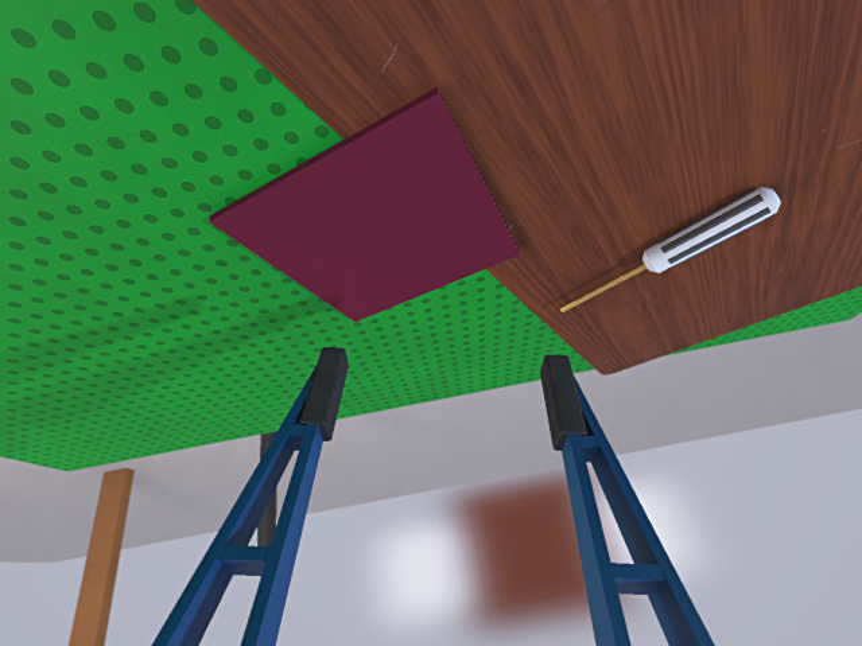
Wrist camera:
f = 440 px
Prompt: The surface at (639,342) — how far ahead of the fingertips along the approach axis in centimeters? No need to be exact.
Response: Roughly 14 cm.

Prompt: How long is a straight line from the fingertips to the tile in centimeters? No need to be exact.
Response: Roughly 7 cm.

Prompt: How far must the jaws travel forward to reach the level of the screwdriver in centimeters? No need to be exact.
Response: Roughly 9 cm.

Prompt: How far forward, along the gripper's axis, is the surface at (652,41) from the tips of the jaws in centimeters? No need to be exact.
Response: Roughly 6 cm.

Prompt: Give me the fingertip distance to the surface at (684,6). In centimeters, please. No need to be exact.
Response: Roughly 12 cm.

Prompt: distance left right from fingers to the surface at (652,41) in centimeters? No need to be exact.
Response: 6 cm to the right.

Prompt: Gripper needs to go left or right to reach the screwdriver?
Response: Right.

